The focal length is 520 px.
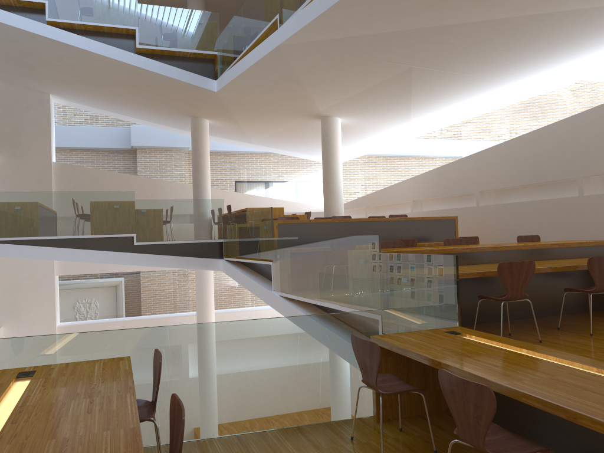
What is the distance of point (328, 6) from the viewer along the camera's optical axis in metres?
5.71

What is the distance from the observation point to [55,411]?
229cm

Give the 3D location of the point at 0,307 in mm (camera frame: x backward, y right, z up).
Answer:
(-12457, -7185, -1917)

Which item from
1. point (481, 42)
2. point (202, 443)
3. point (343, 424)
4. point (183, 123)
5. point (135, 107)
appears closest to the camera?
point (202, 443)

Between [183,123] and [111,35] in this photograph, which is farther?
[183,123]

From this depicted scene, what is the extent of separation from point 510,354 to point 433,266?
130 cm

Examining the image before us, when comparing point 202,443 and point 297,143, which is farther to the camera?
point 297,143

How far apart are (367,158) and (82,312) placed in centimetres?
833

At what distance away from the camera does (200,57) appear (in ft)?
33.3

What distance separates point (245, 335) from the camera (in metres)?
3.57

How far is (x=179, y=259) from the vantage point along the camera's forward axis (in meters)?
9.66

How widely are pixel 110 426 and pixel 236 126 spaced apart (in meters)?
11.2

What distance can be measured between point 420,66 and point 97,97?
8056 millimetres

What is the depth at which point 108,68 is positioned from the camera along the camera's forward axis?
9.97 metres

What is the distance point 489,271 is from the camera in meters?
4.51

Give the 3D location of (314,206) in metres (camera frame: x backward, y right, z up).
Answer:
(-15.37, 0.36, 0.60)

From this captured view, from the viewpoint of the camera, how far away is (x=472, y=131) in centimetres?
963

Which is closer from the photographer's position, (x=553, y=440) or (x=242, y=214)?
(x=553, y=440)

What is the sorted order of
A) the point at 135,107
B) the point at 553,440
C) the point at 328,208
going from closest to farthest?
the point at 553,440
the point at 328,208
the point at 135,107

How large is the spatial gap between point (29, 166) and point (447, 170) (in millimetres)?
9839

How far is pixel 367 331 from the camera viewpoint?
12.5 feet

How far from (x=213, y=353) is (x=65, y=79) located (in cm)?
989

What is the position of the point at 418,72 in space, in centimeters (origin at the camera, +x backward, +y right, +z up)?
(-788, 176, 233)
